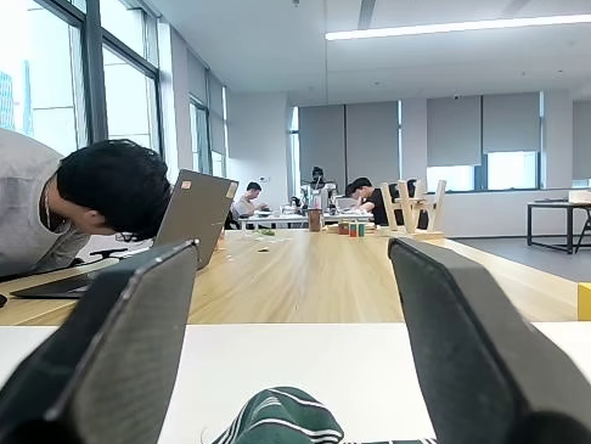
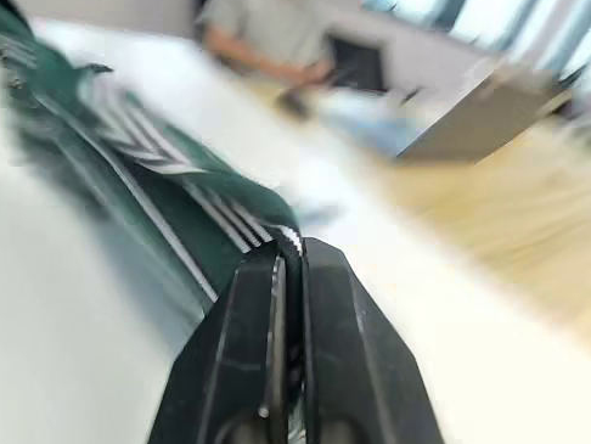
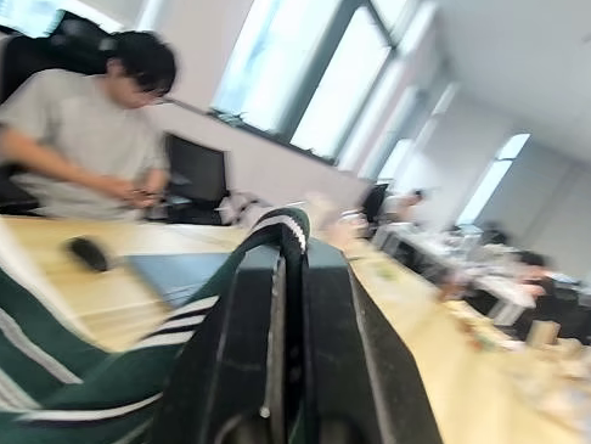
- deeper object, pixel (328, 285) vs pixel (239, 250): pixel (239, 250)
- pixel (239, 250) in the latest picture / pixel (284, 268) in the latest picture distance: 0.016 meters
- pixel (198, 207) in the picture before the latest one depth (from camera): 0.109 meters
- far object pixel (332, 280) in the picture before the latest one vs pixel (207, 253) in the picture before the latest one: pixel (207, 253) in the picture before the latest one
